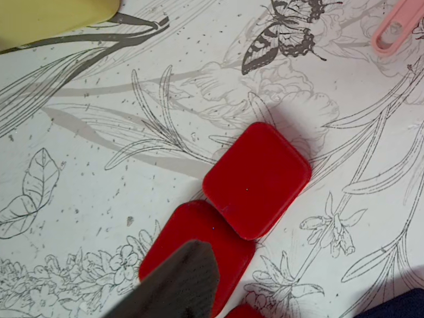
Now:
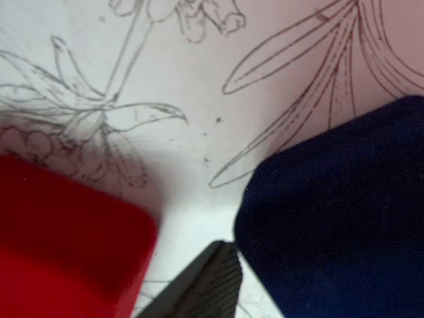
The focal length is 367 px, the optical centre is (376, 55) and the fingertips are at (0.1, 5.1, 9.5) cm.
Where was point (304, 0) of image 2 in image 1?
[377, 243]
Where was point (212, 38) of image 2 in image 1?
[341, 256]
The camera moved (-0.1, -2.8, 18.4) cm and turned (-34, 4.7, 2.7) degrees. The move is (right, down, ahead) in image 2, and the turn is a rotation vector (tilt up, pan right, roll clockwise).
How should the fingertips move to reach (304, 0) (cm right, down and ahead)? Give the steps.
Match in image 1: (377, 243)
Lens distortion: small
Without the rotation = (377, 243) rotated by (34, -4.7, -2.7) degrees = (350, 11)
Disparity in x = 350 - 304 = 46 px
Pixels from centre = 350 - 376 = -26 px
Depth = (focal length × move right - pixels from centre × move ahead) / disparity = (367 × (-0.1) - (-26) × 18.4) / 46 = (-36.7 - (-478.4)) / 46 = 441.7 / 46 = 9.6 cm
Right of the camera = (x - centre x) × depth / focal length = (304 - 376) × 9.6 / 367 = -1.9 cm
Down from the camera = (y - centre y) × depth / focal length = (0 - 55) × 9.6 / 367 = -1.4 cm
Offset = (right, down, depth) - fingertips = (-1.9, -1.4, 9.6) - (0.1, 5.1, 9.5) = (-2.0, -6.5, 0.1) cm
Is that point where the fingertips would close? no
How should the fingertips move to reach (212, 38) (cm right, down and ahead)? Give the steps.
Match in image 1: (341, 256)
Lens distortion: small
Without the rotation = (341, 256) rotated by (34, -4.7, -2.7) degrees = (319, 24)
Disparity in x = 319 - 212 = 107 px
Pixels from centre = 319 - 376 = -57 px
Depth = (focal length × move right - pixels from centre × move ahead) / disparity = (367 × (-0.1) - (-57) × 18.4) / 107 = (-36.7 - (-1048.8)) / 107 = 1012.1 / 107 = 9.5 cm
Right of the camera = (x - centre x) × depth / focal length = (212 - 376) × 9.5 / 367 = -4.2 cm
Down from the camera = (y - centre y) × depth / focal length = (38 - 55) × 9.5 / 367 = -0.4 cm
Offset = (right, down, depth) - fingertips = (-4.2, -0.4, 9.5) - (0.1, 5.1, 9.5) = (-4.3, -5.5, 0.0) cm
Is that point where the fingertips would close? no
